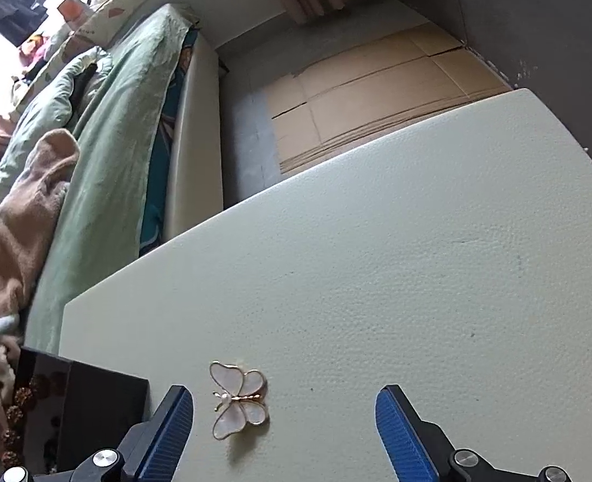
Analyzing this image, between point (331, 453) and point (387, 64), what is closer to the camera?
point (331, 453)

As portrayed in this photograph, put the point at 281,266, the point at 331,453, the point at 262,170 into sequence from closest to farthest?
the point at 331,453, the point at 281,266, the point at 262,170

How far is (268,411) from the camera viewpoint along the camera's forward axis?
0.477 ft

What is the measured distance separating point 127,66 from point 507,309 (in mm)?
922

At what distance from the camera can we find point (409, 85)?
2.789 feet

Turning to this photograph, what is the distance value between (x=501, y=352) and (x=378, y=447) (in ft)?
0.212

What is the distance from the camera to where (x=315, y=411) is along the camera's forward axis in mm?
136

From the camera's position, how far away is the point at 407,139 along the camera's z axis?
0.602 ft

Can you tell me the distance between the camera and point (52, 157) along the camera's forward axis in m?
0.485

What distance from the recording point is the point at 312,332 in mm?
156

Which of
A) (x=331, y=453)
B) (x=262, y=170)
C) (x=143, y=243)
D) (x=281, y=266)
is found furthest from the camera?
(x=262, y=170)

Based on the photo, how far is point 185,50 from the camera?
984 mm

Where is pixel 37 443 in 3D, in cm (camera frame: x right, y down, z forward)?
(-19.3, 13.8, 15.8)

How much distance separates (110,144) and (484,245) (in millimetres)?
547

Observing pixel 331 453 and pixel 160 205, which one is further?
pixel 160 205

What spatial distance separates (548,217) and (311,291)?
0.125m

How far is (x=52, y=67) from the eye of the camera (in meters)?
1.203

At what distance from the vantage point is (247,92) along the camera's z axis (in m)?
1.214

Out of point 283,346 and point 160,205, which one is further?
point 160,205

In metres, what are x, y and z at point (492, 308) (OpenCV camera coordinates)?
(0.083, 0.024, 0.122)

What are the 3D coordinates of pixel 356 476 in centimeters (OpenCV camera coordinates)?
(2.7, 9.6, 11.3)

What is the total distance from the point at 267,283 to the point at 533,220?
0.142 meters

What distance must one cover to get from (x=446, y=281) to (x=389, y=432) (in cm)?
7.4
